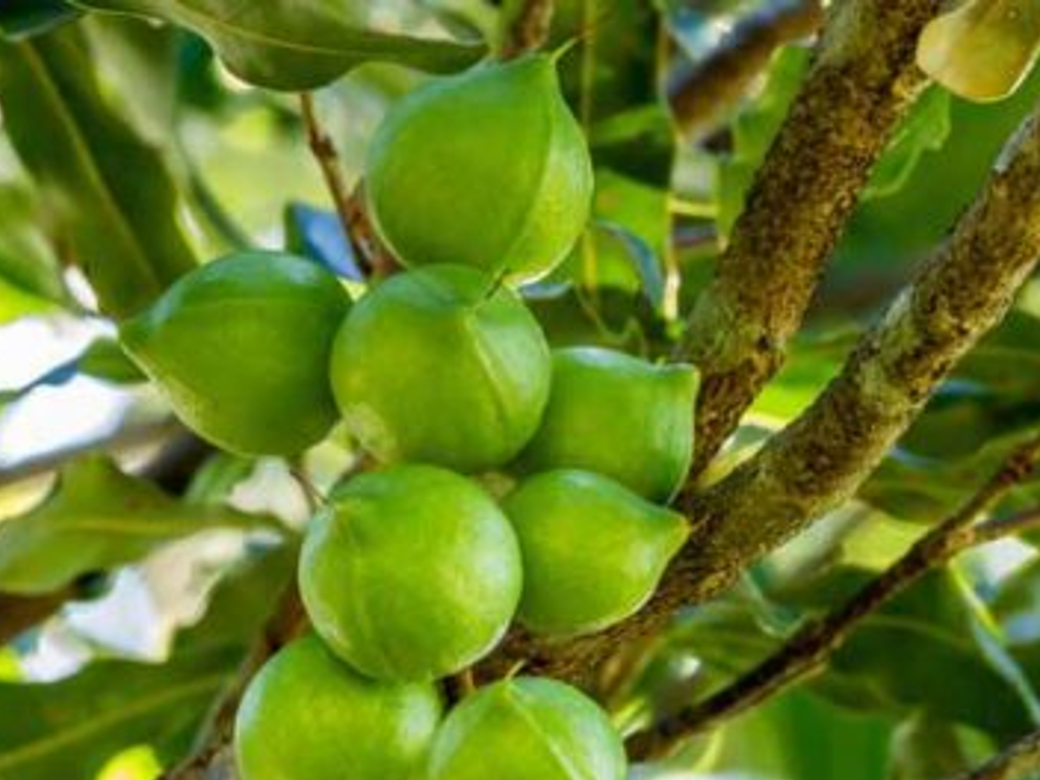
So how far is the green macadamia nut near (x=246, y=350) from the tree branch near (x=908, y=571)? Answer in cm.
Approx. 14.3 cm
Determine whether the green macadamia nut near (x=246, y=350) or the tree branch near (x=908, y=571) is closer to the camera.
The green macadamia nut
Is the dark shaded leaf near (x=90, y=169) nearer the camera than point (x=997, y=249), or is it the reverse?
Point (x=997, y=249)
